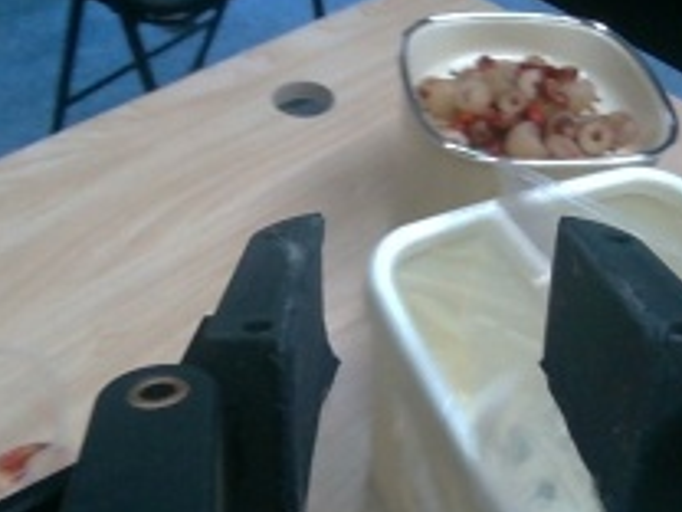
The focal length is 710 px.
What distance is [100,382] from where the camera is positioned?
1.307 ft

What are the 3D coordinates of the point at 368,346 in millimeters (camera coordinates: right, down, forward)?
(17, 53, 419)

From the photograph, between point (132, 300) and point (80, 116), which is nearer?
point (132, 300)

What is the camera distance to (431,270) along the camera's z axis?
0.289 m

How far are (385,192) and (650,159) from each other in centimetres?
20.6

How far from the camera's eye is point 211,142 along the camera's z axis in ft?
1.774

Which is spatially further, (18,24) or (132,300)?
(18,24)

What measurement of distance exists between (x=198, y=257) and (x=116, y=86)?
123.7 cm

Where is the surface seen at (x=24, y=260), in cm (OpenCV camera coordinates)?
(-19.9, 0.3, 45.8)

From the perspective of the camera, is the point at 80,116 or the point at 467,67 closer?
the point at 467,67

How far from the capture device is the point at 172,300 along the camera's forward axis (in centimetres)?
43.9

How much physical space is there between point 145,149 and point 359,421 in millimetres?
271

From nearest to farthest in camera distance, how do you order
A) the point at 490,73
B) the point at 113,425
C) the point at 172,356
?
the point at 113,425 → the point at 490,73 → the point at 172,356

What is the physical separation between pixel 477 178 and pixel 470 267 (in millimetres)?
72

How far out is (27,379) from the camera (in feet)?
1.288

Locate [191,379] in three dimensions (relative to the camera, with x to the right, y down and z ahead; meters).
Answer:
(-0.015, 0.013, 0.073)

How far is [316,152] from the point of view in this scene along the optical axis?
536mm

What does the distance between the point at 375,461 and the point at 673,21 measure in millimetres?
1284

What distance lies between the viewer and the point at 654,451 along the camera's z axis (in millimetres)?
78

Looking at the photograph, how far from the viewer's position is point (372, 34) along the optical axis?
65.1cm

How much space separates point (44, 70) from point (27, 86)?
0.214 feet

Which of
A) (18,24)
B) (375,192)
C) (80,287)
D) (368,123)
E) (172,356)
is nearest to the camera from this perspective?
(172,356)

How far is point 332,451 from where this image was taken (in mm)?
373
